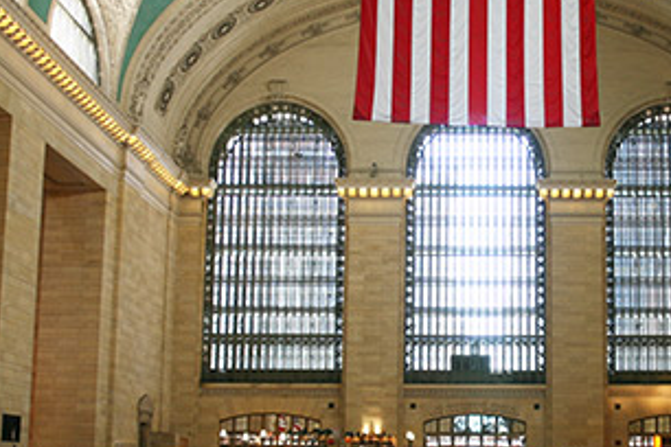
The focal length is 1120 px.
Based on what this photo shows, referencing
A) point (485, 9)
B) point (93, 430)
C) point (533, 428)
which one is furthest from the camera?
point (533, 428)

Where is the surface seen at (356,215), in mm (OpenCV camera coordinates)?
(818, -278, 42840)

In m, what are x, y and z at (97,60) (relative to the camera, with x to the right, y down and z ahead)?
(-6.87, -4.73, 34.50)

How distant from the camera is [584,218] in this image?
41697 millimetres

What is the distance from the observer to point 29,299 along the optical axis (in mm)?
29390

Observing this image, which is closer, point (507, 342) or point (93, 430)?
point (93, 430)

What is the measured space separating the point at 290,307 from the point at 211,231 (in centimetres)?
428

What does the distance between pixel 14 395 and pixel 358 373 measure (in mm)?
15635

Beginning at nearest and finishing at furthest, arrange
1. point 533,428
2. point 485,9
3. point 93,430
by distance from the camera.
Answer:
point 485,9
point 93,430
point 533,428

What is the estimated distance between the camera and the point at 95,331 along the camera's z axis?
34496 mm

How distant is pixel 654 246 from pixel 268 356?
1541cm

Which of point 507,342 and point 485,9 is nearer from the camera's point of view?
point 485,9

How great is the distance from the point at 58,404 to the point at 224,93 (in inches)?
593

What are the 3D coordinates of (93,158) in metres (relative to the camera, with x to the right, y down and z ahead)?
(-7.01, -1.84, 34.25)

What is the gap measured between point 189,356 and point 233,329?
192cm

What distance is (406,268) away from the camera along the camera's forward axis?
42.8 metres

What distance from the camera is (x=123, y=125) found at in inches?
1406

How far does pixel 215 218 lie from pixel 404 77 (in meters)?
27.2

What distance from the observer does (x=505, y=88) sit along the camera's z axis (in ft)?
57.8

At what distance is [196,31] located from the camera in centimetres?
3860

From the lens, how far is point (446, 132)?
43.8 m

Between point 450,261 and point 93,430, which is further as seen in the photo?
point 450,261

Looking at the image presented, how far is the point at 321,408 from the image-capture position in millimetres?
41884
